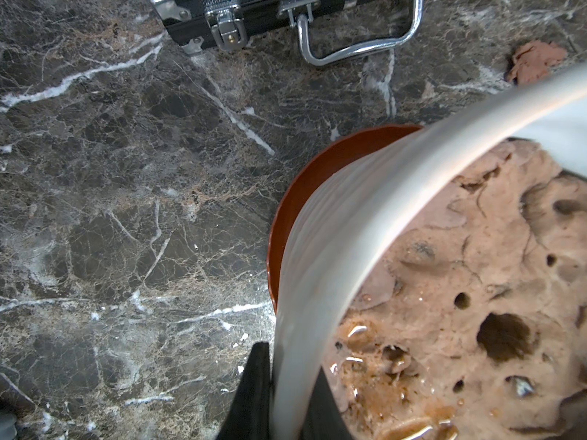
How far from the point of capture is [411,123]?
22.6cm

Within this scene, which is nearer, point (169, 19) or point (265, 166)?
point (169, 19)

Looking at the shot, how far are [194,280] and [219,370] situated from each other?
86 millimetres

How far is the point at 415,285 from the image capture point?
0.110m

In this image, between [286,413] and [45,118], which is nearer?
[286,413]

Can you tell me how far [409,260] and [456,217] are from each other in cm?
2.5

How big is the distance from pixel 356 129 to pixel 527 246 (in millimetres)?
150

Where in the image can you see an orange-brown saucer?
[303,182]

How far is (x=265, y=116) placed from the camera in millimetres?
219

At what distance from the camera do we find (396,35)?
0.217 metres

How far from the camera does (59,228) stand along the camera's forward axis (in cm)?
21.8

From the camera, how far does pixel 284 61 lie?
0.704ft

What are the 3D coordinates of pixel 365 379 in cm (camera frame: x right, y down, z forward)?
(3.4, 7.0, 11.9)

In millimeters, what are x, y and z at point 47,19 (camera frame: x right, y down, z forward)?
(-214, -163, 201)

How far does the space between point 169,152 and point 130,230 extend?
0.076m

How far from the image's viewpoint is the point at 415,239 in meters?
0.109

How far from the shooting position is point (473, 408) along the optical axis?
0.114 m

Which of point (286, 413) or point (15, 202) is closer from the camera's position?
point (286, 413)

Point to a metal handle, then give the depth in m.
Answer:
[357,49], 0.207 m
